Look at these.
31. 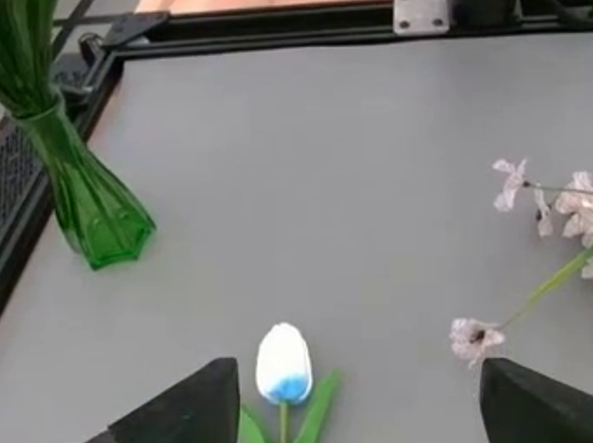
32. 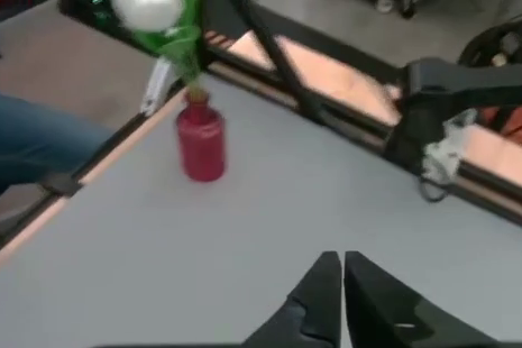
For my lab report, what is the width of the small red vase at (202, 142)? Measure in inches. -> Somewhere near 2.2 inches.
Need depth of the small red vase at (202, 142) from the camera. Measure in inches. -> The depth is 16.9 inches.
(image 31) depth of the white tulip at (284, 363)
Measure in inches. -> That's 12.8 inches.
